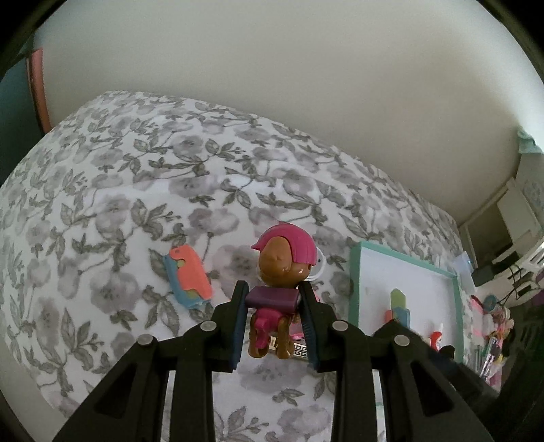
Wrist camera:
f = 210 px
How far back from point <294, 279> is the pale wall seen at <272, 85> along the optical axis? Measure in cm. It may not be in the frame, in which case answer "null". -> around 30.1 cm
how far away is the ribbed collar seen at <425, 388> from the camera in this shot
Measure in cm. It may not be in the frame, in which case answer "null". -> null
What depth does the camera see point <407, 177> at? Measure in cm. -> around 49.1 cm
Give the pixel coordinates of the floral bed. It may not be in the frame, in which case answer "null". -> <102, 204>
